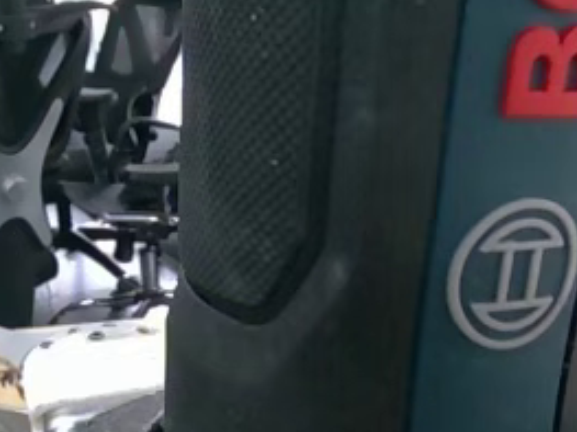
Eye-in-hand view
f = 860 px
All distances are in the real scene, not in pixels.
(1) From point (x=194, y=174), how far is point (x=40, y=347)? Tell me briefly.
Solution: Roughly 0.211 m in a straight line.
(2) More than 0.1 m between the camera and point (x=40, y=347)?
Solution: yes
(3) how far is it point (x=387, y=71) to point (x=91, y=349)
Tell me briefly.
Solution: Around 0.208 m.
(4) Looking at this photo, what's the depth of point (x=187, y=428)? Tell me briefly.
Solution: It's 0.069 m away.
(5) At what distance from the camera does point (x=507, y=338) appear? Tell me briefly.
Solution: The camera is 0.061 m from point (x=507, y=338).
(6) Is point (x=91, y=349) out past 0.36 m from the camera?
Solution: no
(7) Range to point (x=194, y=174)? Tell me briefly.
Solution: 0.066 m from the camera.
